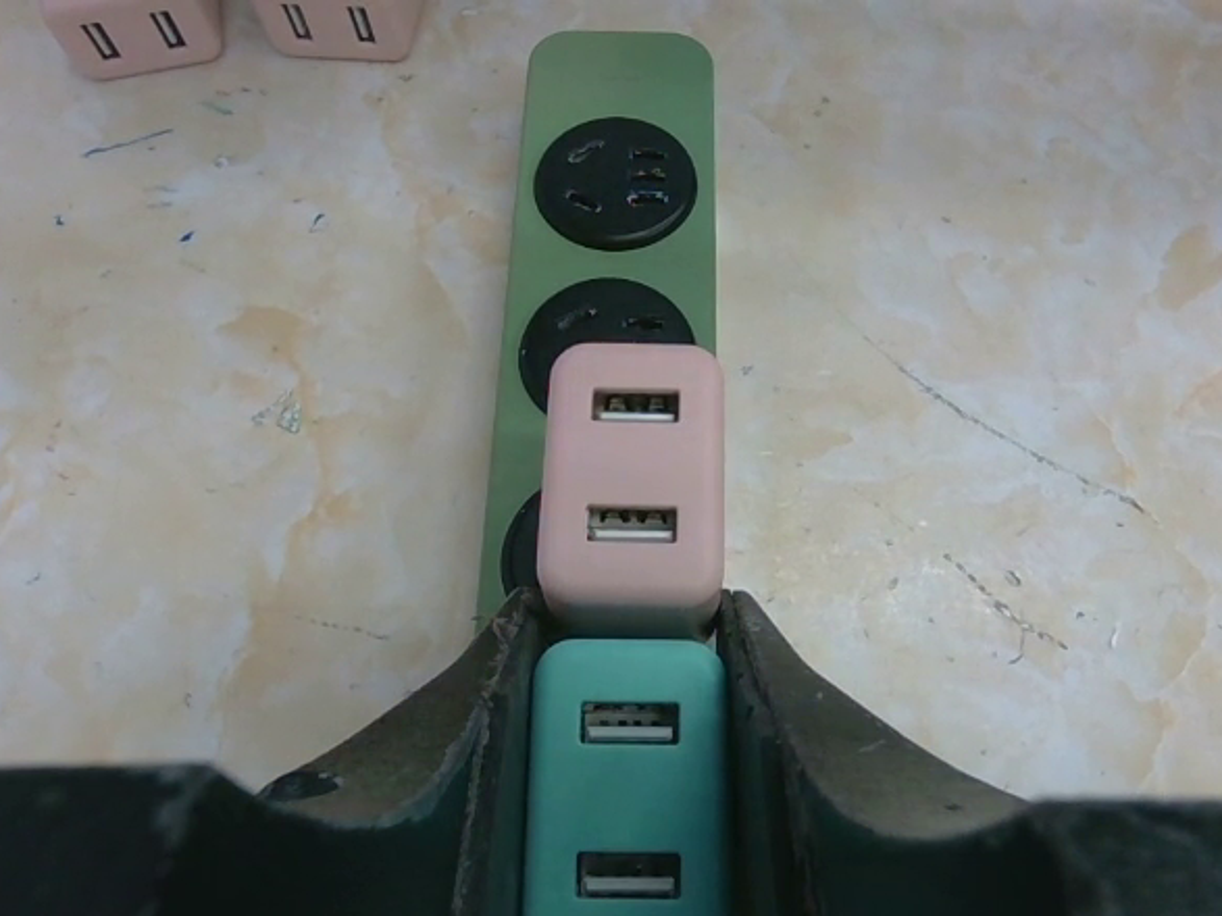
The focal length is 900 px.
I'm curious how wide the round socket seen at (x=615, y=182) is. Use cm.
approximately 3.6 cm
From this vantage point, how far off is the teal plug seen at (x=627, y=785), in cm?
approximately 11.0 cm
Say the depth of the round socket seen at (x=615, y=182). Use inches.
approximately 8.0 in
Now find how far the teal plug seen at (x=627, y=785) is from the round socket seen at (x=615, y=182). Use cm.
approximately 14.3 cm
